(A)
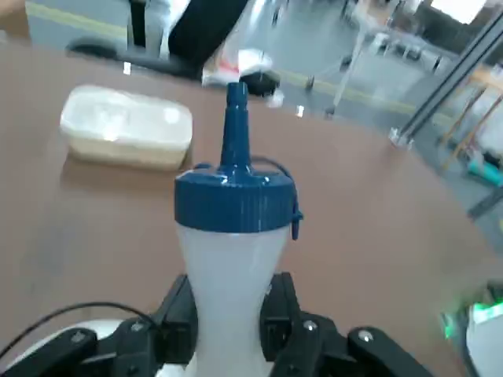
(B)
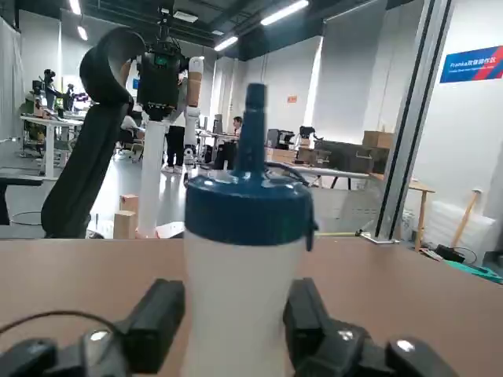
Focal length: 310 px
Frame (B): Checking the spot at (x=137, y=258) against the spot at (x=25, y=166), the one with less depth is the spot at (x=137, y=258).
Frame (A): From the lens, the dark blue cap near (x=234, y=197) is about 0.1 m away.
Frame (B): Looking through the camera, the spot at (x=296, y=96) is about 6.1 m away.
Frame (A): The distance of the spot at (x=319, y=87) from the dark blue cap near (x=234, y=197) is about 3.2 m.
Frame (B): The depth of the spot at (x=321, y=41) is 5.7 m.
